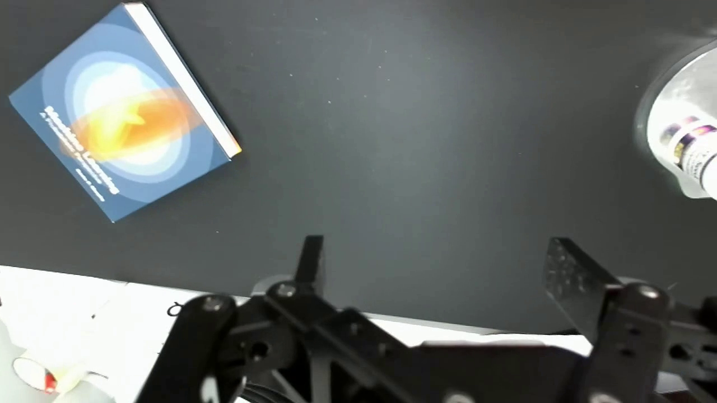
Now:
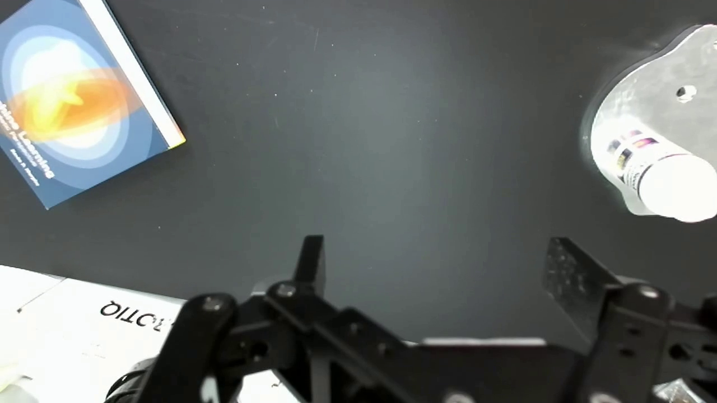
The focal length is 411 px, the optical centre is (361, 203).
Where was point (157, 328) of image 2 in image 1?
hidden
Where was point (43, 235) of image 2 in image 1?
[107, 245]
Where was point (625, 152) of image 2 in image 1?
[685, 138]
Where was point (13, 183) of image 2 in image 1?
[76, 198]
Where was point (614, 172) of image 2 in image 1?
[670, 159]
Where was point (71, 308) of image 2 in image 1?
[141, 312]
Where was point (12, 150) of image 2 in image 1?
[77, 169]
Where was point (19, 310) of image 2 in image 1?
[93, 316]
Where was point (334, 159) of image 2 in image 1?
[388, 160]
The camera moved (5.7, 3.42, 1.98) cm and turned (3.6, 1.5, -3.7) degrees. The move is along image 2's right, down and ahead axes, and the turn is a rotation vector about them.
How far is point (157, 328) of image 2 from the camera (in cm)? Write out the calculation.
Same point in image 1: hidden, so can't triangulate
Depth by eye ~ 62.9 cm
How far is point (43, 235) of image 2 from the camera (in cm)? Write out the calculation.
Same point in image 1: (107, 245)
Lens distortion: small
Corrected for the turn = (107, 245) rotated by (-3.6, -1.5, 3.7) degrees = (87, 255)
Disparity in x = 87 - 43 = 44 px
Pixels from centre = 87 - 361 = -274 px
Depth = (focal length * move right - pixels from centre * move ahead) / disparity = (411 * 5.7 - (-274) * 1.98) / 44 = (2342.7 - (-542.52)) / 44 = 2885.22 / 44 = 65.6 cm
